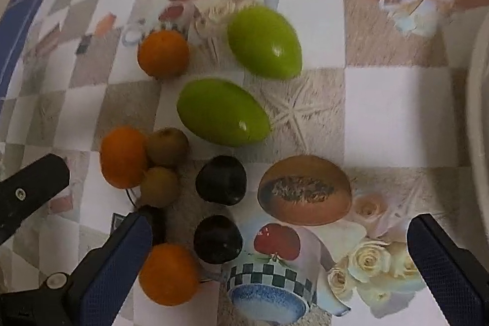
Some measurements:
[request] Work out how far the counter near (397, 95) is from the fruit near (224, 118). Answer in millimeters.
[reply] I get 101 millimeters.
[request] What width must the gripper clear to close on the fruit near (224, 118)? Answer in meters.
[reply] Roughly 0.04 meters.
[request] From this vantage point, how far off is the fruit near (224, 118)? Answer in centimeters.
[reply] It's about 16 centimeters away.
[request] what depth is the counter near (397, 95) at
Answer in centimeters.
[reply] It's 17 centimeters away.
